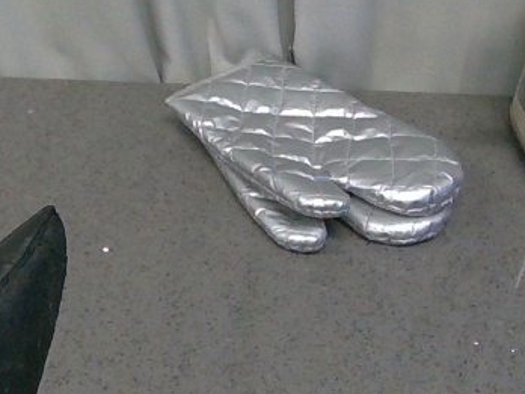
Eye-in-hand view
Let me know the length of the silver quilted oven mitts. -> Around 280 mm
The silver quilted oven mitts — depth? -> Around 543 mm
